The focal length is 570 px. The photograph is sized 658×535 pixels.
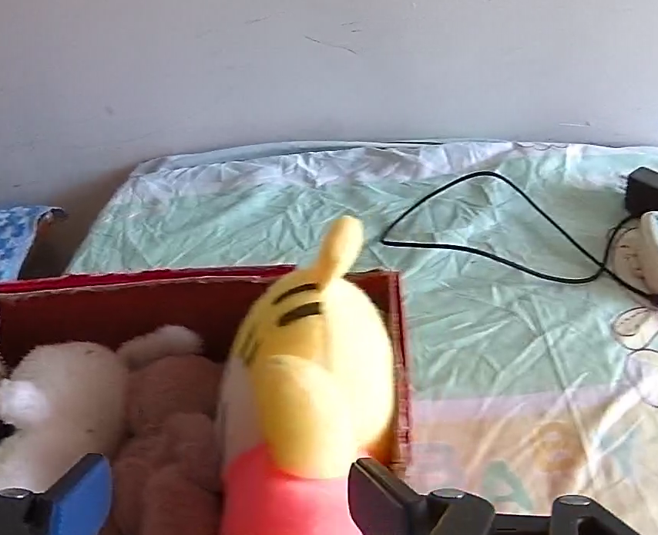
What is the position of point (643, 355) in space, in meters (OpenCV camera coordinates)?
(0.240, 0.059, 0.384)

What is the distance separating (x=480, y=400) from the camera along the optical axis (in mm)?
369

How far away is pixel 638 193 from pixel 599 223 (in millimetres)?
55

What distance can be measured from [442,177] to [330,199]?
0.388ft

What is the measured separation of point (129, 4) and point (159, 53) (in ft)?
0.225

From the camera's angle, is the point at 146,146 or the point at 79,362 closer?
the point at 79,362

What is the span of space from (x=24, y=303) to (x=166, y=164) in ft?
1.247

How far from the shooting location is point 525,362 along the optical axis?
391mm

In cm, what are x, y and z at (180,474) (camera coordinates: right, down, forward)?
(-6.3, 8.9, 23.0)

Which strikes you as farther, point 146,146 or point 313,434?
point 146,146

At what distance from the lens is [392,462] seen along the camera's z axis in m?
0.202

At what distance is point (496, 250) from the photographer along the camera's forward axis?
0.489 metres

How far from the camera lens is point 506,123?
0.619 m

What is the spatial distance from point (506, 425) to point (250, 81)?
17.81 inches

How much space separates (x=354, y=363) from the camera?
20.5 cm

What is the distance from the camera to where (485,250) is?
0.490 m

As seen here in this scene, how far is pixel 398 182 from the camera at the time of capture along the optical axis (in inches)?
23.00

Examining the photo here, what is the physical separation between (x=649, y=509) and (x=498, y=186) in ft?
1.134

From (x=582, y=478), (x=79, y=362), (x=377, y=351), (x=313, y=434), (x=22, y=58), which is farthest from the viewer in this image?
(x=22, y=58)

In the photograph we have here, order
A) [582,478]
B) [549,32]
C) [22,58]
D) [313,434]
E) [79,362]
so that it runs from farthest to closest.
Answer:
1. [22,58]
2. [549,32]
3. [582,478]
4. [79,362]
5. [313,434]

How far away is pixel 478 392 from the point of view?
0.375m

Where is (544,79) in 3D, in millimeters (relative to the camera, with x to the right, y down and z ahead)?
(243, -209, 584)
